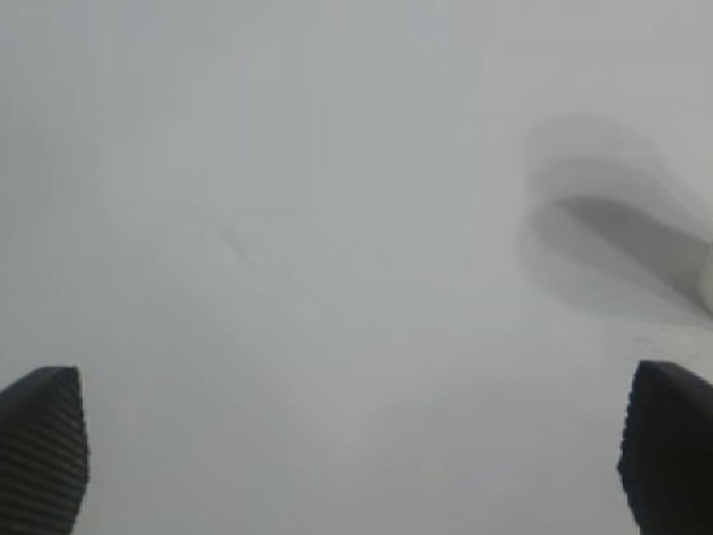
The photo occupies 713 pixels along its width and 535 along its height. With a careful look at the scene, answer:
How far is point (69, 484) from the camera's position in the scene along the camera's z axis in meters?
0.12

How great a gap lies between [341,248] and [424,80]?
156 mm

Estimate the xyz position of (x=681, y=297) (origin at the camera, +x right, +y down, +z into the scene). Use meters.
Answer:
(0.174, 0.016, 0.434)

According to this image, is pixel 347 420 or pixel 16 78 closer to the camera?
pixel 347 420

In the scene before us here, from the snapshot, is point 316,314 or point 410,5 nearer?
point 316,314

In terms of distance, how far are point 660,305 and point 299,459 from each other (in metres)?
0.21

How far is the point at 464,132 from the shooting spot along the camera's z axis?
0.51 meters

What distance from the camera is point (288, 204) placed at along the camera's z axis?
18.36 inches

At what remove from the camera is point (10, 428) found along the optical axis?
101 millimetres

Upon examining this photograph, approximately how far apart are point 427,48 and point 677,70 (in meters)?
0.17

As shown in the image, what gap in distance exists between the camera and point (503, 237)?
45.7 cm

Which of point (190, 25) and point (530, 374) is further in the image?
point (190, 25)

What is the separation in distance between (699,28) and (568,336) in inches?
11.76

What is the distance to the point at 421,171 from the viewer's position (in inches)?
19.15

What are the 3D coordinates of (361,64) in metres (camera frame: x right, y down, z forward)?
(0.004, -0.139, 0.545)

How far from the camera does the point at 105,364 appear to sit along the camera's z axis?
0.40m

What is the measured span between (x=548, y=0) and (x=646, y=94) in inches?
4.53

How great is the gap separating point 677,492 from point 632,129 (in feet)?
1.45

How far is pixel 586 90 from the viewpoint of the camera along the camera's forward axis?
21.05 inches

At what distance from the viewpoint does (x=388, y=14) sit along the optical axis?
580 mm

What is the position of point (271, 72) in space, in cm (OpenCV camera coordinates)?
(-5.7, -13.2, 53.8)
